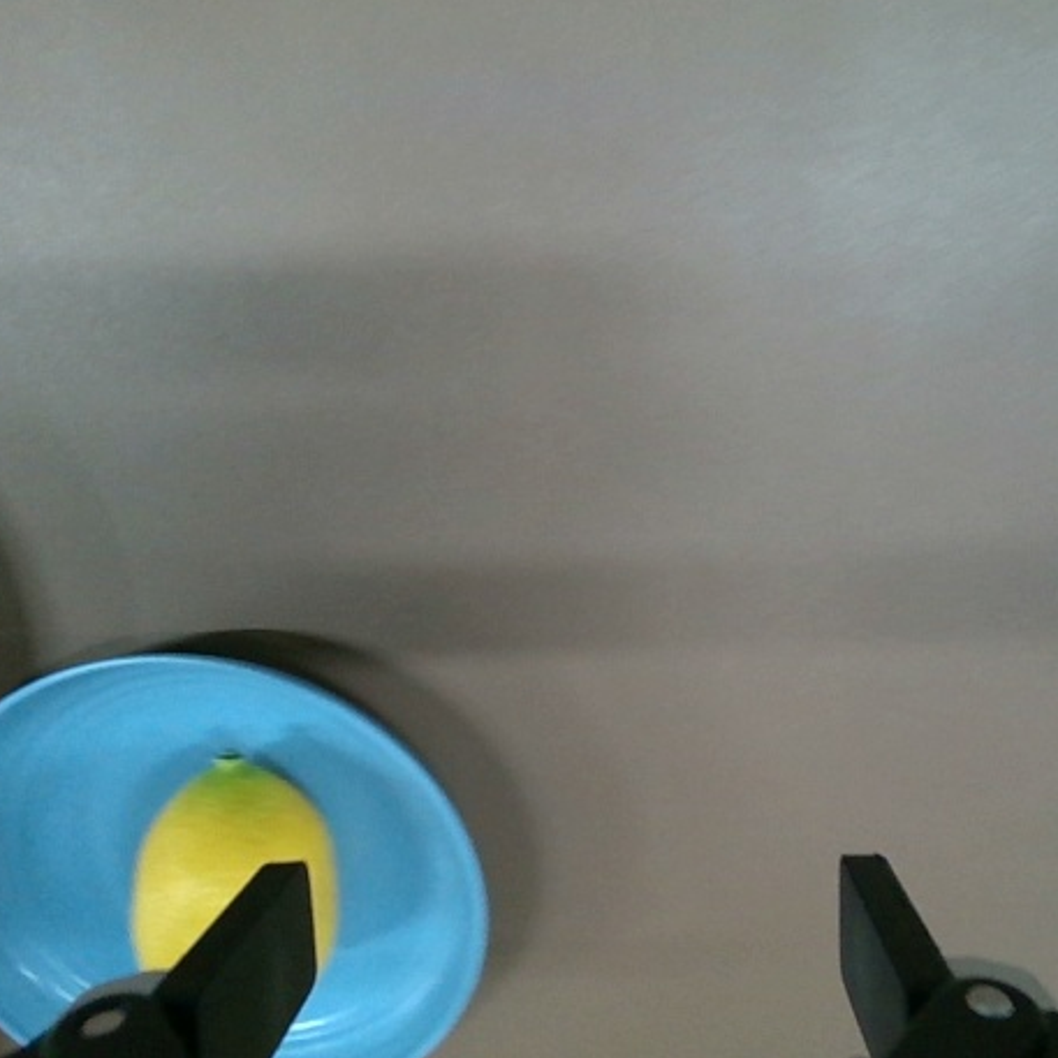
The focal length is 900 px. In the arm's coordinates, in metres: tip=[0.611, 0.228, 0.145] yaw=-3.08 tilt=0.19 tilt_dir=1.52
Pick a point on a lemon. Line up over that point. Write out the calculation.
Lemon: at (239, 818)
Spot straight below the gripper: (609, 584)
Offset right in the picture ≈ -0.118 m
Offset up in the picture ≈ -0.064 m
Picture right, in the arm's axes = (cos(yaw), sin(yaw)) = (cos(-3.08), sin(-3.08)) = (-0.998, -0.062)
Picture up, in the arm's axes = (-sin(yaw), cos(yaw)) = (0.062, -0.998)
Move = offset right × picture right + offset up × picture up = -0.118 × (-0.998, -0.062) + (-0.064) × (0.062, -0.998) = (0.114, 0.071) m
New position = tip + move = (0.611, 0.228) + (0.114, 0.071) = (0.725, 0.299) m
Length of the move = √(0.114² + 0.071²) = 0.134 m
Lined up already (within 0.02 m)? 0.134 ≥ 0.02, so no
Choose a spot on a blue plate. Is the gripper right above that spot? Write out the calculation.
Blue plate: at (42, 804)
Spot straight below the gripper: (609, 584)
Offset right in the picture ≈ -0.206 m
Offset up in the picture ≈ -0.078 m
Picture right, in the arm's axes = (cos(yaw), sin(yaw)) = (cos(-3.08), sin(-3.08)) = (-0.998, -0.062)
Picture up, in the arm's axes = (-sin(yaw), cos(yaw)) = (0.062, -0.998)
Move = offset right × picture right + offset up × picture up = -0.206 × (-0.998, -0.062) + (-0.078) × (0.062, -0.998) = (0.201, 0.091) m
New position = tip + move = (0.611, 0.228) + (0.201, 0.091) = (0.812, 0.319) m
Length of the move = √(0.201² + 0.091²) = 0.221 m
Lined up (within 0.02 m)? 0.221 ≥ 0.02, so no
